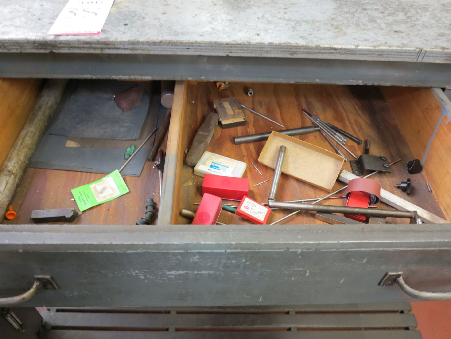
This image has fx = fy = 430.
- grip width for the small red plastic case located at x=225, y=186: 1.5 inches
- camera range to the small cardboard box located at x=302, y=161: 32.7 inches
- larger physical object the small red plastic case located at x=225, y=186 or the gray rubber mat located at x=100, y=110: The gray rubber mat
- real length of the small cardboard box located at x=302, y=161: 6.0 inches
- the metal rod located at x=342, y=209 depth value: 28.7 inches
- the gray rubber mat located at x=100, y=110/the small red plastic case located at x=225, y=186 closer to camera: The small red plastic case
